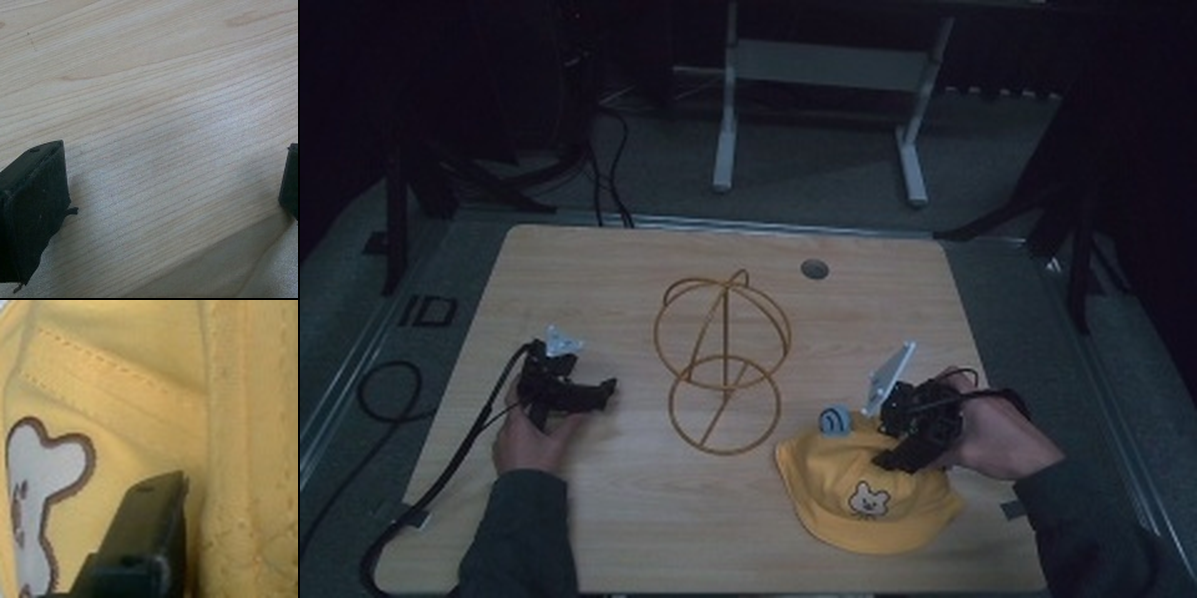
Operator: Does the gap between the lens and the yellow cap at (256, 445) exceed 3 cm? Write 1 for yes and 0 for no.
Robot: 1
Operator: How far back from the point at (291, 452) is the point at (147, 415) along the optical axis?
Robot: Depth difference is 3.3 cm.
Operator: distance from camera to the point at (17, 330)?
Robot: The camera is 20.4 cm from the point at (17, 330).
Operator: How far from the camera would you say the point at (70, 364) is?
Robot: Its depth is about 12.8 cm.
Operator: Could you estimate how far the point at (137, 415) is from the camera?
Robot: About 11.6 cm.
Operator: Distance between the yellow cap at (256, 445) and the point at (17, 330) please
Robot: They're about 14.1 cm apart.
